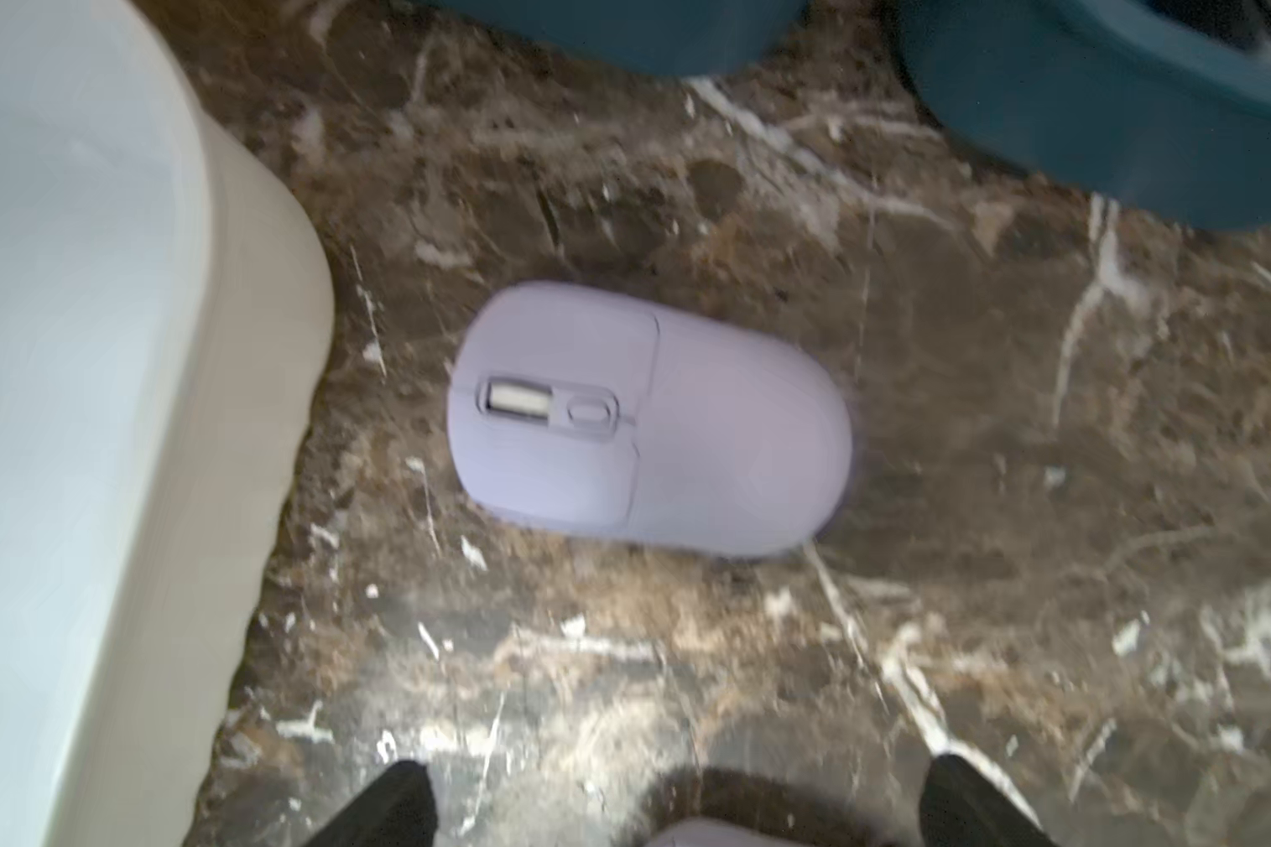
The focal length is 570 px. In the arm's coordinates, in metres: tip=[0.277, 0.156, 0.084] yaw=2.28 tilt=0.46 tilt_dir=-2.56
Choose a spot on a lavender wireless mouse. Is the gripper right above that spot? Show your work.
Lavender wireless mouse: at (639, 422)
Going straight down, the gripper lands at: (664, 646)
Error right in the picture ~ -0.007 m
Error up in the picture ~ 0.060 m
Picture right, in the arm's axes = (cos(yaw), sin(yaw)) = (cos(2.28), sin(2.28)) = (-0.651, 0.759)
Picture up, in the arm's axes = (-sin(yaw), cos(yaw)) = (-0.759, -0.651)
Move = error right * picture right + error up * picture up = -0.007 * (-0.651, 0.759) + 0.060 * (-0.759, -0.651) = (-0.041, -0.044) m
Target = tip + move = (0.277, 0.156) + (-0.041, -0.044) = (0.236, 0.112) m
Distance to move = sqrt((-0.041)**2 + (-0.044)**2) = 0.060 m
Lined up (within 0.02 m)? 0.060 >= 0.02, so no
